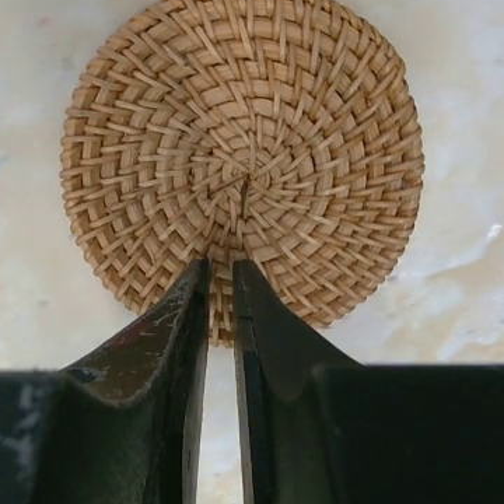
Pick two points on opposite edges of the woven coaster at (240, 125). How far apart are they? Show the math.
True span ≈ 9.4 cm
Opposite edges: (64, 193), (419, 126)
Span in pixels = √((419 − 64)² + (193 − 126)²) = 361 px
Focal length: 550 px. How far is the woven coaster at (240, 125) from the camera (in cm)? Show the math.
Distance from the camera = focal length × true span ÷ span in pixels = 550 × 9.4 ÷ 361 = 14.3 cm
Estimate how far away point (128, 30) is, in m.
0.134
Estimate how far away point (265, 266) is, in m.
0.151
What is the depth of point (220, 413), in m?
0.168
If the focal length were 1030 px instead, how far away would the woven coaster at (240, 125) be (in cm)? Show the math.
Distance from the camera = focal length × true span ÷ span in pixels = 1030 × 9.4 ÷ 361 = 26.8 cm
